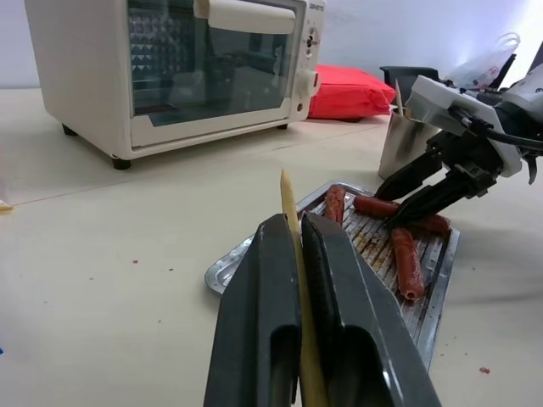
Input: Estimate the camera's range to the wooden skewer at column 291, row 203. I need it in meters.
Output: approx. 0.113 meters
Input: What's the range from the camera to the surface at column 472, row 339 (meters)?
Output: approx. 0.213 meters
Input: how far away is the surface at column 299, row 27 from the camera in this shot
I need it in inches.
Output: approx. 17.7 inches
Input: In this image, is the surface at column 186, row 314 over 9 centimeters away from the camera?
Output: yes
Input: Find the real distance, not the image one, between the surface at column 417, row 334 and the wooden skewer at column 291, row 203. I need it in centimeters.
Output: approx. 15.1 centimeters
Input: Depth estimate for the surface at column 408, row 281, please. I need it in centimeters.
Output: approx. 23.6 centimeters
